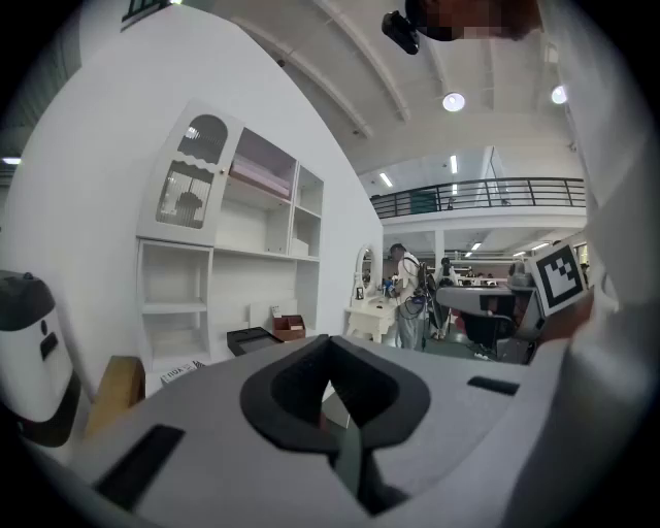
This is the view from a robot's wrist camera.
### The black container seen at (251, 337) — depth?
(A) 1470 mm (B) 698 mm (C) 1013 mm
B

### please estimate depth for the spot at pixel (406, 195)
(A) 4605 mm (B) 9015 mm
A

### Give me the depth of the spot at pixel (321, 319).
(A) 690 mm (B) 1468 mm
B

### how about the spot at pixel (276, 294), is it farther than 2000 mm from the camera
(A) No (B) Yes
A

